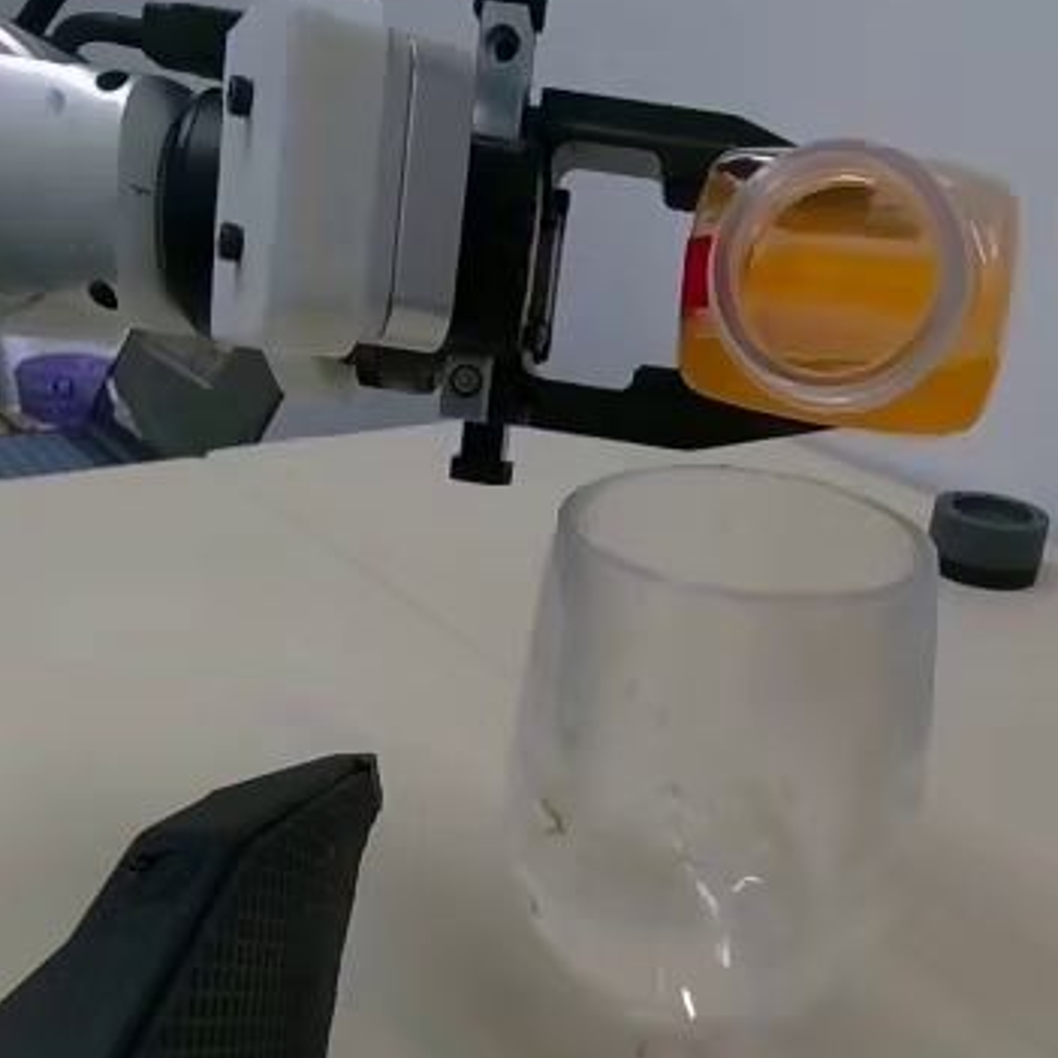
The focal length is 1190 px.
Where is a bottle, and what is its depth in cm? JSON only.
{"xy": [848, 263], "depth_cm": 18.6}
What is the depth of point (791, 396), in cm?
19.4
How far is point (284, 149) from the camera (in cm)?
18.2
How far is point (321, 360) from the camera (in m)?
0.223
